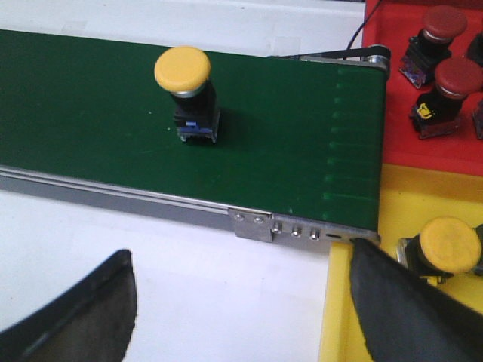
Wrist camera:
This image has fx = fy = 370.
Would someone who claims the yellow tray at (416, 195) lies left of the image centre be mistaken? yes
Would cropping away the right half of the photo leave the part of the yellow tray at (416, 195) in it? no
